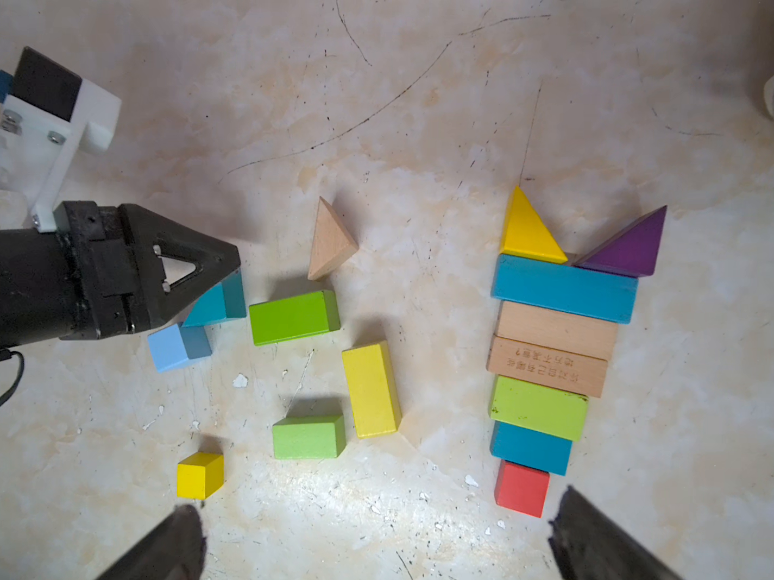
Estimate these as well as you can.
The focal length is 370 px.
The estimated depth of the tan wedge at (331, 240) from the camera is 26.7 centimeters.
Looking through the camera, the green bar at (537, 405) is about 25.4 centimeters away.
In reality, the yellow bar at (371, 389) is 3.4 centimeters wide.
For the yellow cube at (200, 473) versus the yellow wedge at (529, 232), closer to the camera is the yellow wedge.
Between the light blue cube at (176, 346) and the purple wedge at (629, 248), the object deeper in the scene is the light blue cube.
